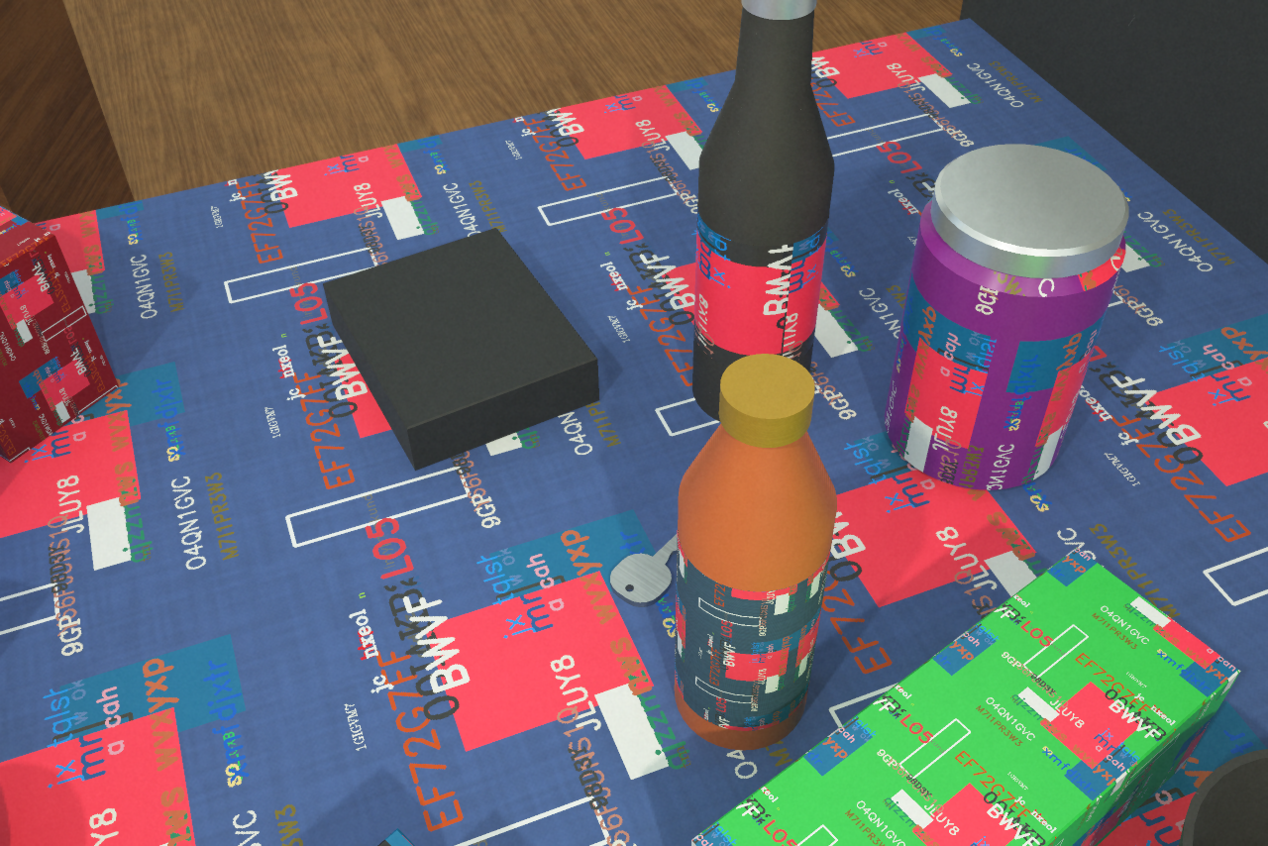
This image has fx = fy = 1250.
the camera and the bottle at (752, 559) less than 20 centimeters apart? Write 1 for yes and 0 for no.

0

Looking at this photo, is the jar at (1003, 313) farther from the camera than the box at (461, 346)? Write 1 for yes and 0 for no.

0

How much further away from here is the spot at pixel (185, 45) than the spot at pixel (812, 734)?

approx. 222.4 centimeters

